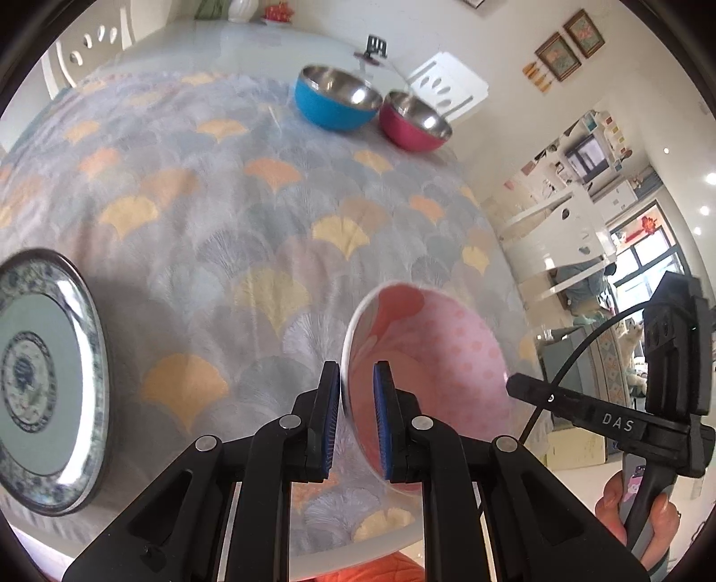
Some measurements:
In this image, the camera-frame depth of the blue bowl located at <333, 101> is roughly 10.1 inches.
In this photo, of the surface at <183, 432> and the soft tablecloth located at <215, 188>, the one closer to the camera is the surface at <183, 432>.
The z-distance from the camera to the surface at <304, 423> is 3.0 inches.
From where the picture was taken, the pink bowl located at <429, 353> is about 7.6 inches away.
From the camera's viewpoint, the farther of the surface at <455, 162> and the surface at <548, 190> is the surface at <548, 190>.
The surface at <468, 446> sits 2.7 inches from the camera.
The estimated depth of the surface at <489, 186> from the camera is 59.5 inches.
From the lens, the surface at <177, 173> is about 7.6 inches away.
